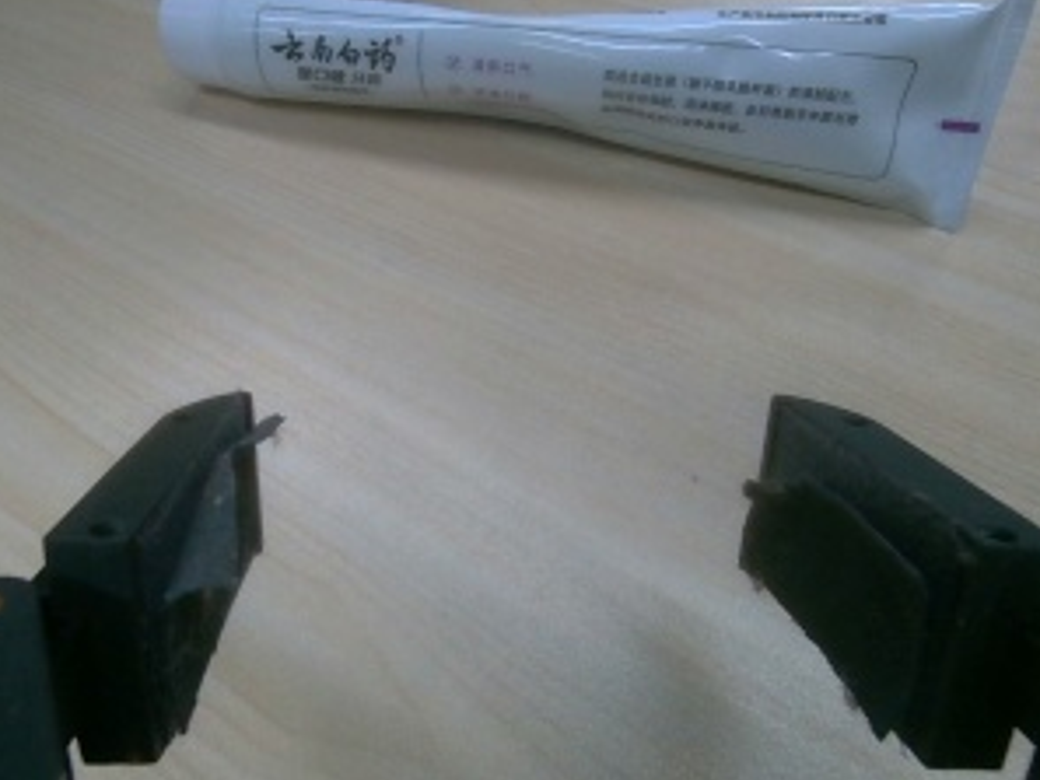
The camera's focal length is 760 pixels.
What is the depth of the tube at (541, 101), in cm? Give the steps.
Actual span ≈ 16.5 cm
Edge pixels: (273, 98), (994, 108)
Span in the image = sqrt((994 - 273)^2 + (108 - 98)^2) = 721 px
Depth = focal length * actual span / span in the image = 760 * 16.5 / 721 = 17.4 cm
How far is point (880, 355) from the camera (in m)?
0.153
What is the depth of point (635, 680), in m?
0.124
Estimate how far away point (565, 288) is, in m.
0.168
